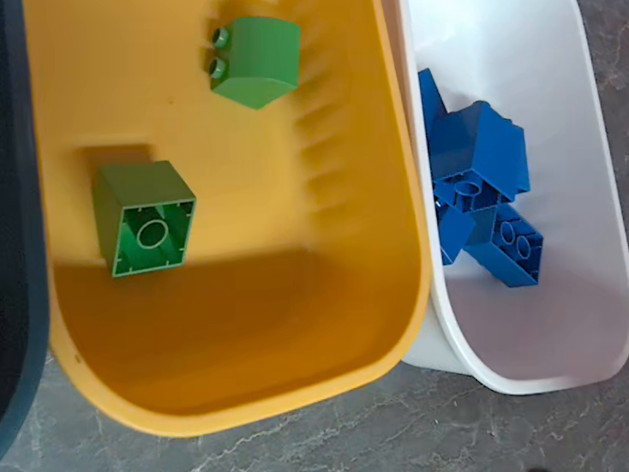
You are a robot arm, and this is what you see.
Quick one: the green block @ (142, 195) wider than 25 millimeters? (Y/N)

Y

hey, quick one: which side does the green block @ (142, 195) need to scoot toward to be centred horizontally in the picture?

Right

